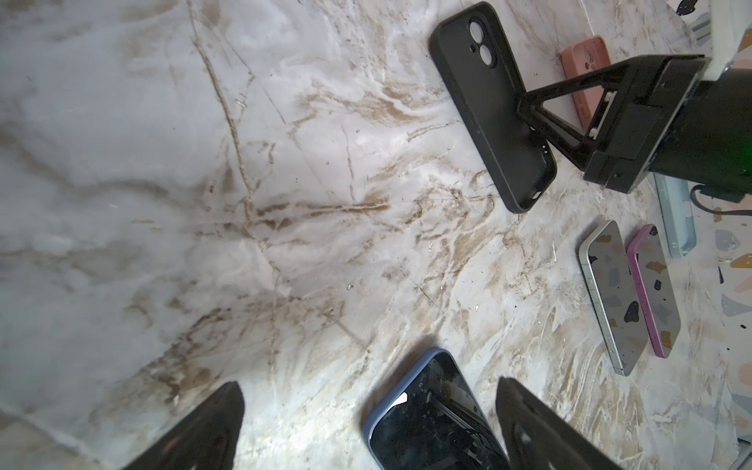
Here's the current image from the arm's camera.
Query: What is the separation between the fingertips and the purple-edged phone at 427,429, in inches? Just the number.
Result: 3.6
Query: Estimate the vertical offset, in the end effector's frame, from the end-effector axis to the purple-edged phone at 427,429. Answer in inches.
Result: 3.0 down
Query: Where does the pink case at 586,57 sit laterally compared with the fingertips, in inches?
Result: 9.2 to the right
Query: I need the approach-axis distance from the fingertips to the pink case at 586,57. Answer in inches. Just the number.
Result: 10.7
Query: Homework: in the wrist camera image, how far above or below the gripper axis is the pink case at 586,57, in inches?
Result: 5.1 up
